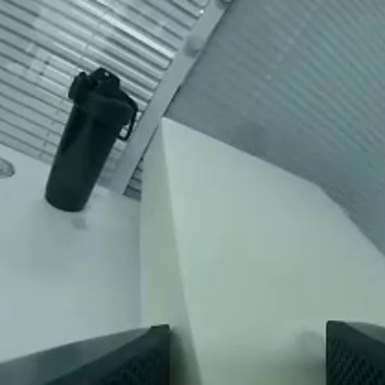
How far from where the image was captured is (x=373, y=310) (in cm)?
11.5

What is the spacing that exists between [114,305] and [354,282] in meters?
0.264

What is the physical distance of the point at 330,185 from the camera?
0.682 metres

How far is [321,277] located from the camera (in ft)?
0.393

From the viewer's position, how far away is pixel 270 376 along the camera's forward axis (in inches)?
3.09

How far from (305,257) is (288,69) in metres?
0.533

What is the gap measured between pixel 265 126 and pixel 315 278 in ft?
1.701

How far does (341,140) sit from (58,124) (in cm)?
64.7

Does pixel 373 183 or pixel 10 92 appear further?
pixel 373 183

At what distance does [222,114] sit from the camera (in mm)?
566

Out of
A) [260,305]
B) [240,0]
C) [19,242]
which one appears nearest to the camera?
[260,305]

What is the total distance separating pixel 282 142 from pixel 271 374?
58.9 centimetres

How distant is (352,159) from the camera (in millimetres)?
660

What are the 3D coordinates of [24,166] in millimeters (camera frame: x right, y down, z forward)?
(-301, -46, 479)

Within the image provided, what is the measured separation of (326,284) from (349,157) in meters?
0.656

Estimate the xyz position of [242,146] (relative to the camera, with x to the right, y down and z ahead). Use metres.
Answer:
(0.107, -0.102, 0.599)

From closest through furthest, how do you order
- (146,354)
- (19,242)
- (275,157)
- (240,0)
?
(146,354) → (19,242) → (240,0) → (275,157)

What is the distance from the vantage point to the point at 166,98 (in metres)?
0.518

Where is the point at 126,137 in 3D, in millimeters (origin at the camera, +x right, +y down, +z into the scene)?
(-104, -86, 435)

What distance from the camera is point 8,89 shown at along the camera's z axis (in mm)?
483

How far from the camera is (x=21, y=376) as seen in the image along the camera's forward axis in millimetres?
51

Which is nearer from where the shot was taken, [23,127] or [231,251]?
[231,251]

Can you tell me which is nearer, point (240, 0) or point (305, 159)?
point (240, 0)
